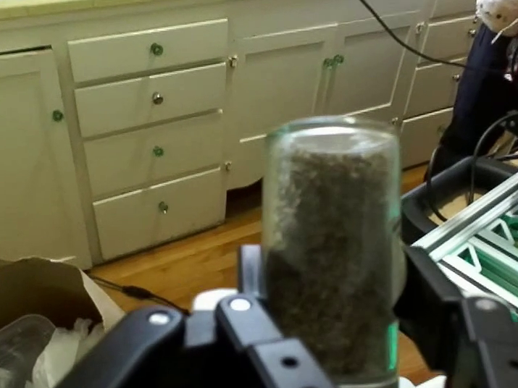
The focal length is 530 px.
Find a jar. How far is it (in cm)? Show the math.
Position in the image: (334, 195)
Endpoints: (262, 257), (402, 250)
Size in pixels = √((402 - 262)² + (257 - 250)²) = 140 px
Actual size ≈ 4.1 cm
Depth = focal length × actual size / size in pixels = 530 × 4.1 / 140 = 15.5 cm
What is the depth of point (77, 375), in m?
0.10
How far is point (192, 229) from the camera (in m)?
1.93
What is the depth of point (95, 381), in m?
0.10
